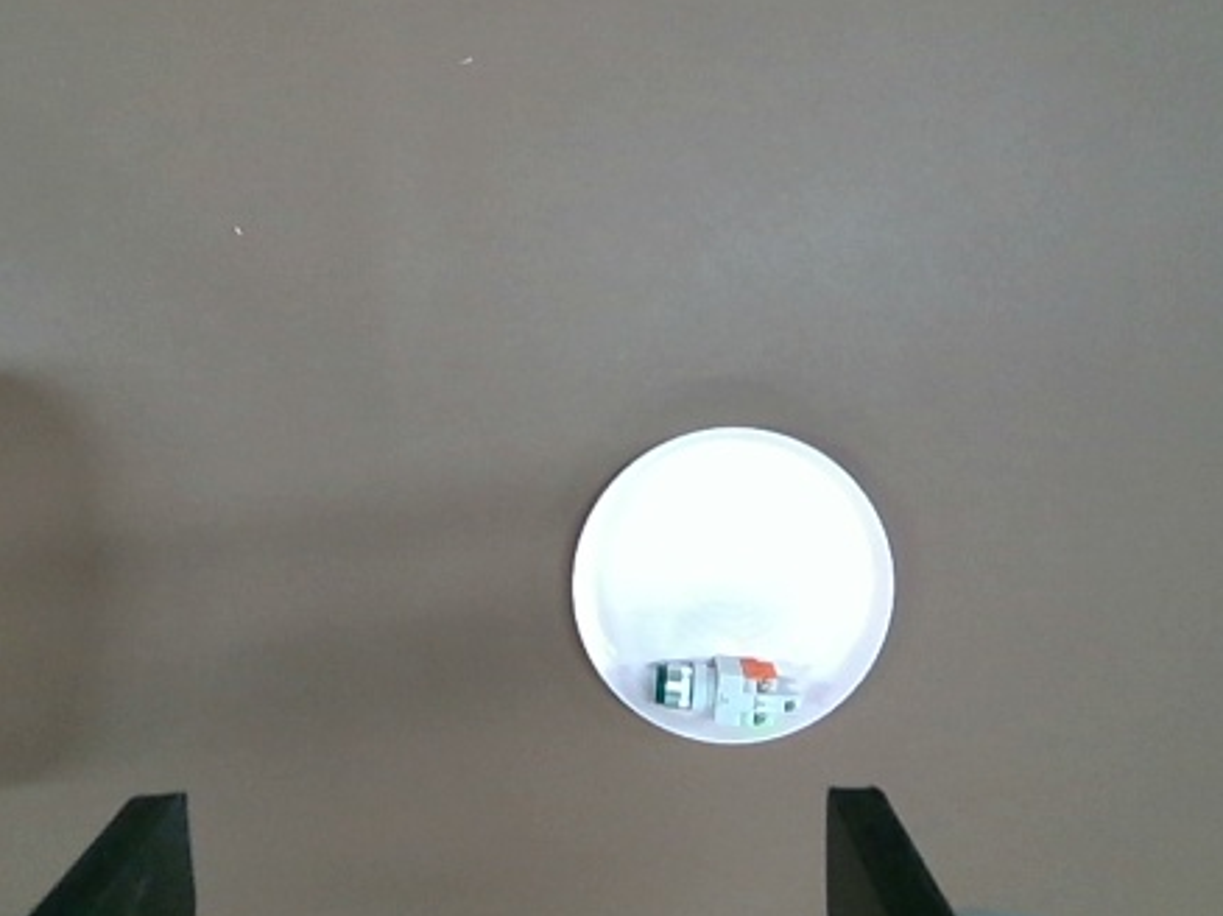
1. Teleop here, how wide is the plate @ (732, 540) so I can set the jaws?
18.5 centimetres
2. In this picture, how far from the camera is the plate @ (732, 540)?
63.6 centimetres
